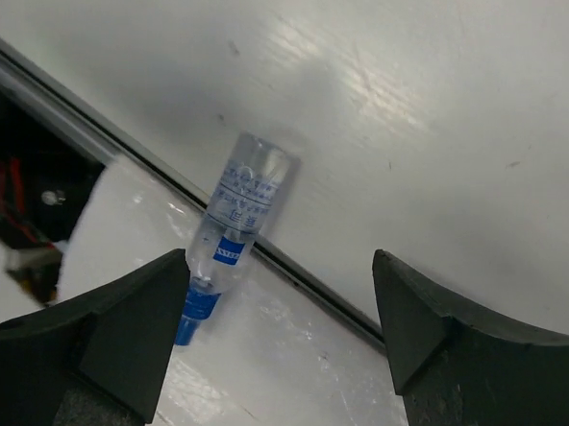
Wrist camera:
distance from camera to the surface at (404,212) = 0.20 m
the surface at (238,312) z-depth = 0.23 m
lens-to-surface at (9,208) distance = 0.29 m
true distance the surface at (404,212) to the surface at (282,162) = 0.07 m
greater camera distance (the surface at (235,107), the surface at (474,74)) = the surface at (235,107)
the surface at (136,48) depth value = 0.24 m
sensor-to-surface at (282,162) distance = 0.22 m
